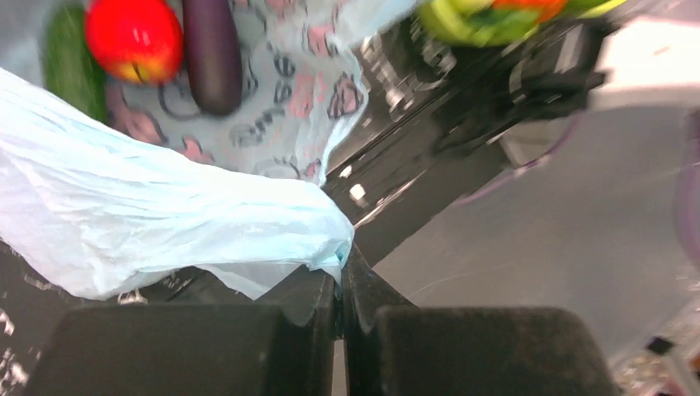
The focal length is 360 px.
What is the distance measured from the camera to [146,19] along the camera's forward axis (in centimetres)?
30.3

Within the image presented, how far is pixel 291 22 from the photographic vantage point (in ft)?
1.163

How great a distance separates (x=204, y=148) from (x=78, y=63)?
0.405 ft

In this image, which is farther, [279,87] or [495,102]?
[495,102]

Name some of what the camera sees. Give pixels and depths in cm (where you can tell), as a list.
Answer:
- grocery bag (166, 223)
- purple eggplant (212, 53): 32.8 cm
- red fruit (132, 38): 30.1 cm

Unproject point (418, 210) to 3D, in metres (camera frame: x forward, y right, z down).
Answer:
(0.443, 0.092, 0.011)

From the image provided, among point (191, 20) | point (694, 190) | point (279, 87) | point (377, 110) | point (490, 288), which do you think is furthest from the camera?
point (694, 190)

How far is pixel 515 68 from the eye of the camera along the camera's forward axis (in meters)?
0.357

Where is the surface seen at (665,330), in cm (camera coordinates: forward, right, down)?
(55.5, 50.7, 20.3)

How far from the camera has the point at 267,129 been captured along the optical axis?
0.368 meters

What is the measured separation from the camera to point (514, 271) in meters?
0.484

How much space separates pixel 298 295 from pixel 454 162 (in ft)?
1.313

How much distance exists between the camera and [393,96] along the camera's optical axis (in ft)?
1.387

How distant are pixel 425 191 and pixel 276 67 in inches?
8.87

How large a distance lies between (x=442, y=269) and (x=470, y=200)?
3.74 inches

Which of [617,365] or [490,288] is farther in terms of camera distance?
[617,365]

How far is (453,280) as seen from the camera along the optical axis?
18.28 inches

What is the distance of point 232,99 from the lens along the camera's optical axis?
1.135 feet
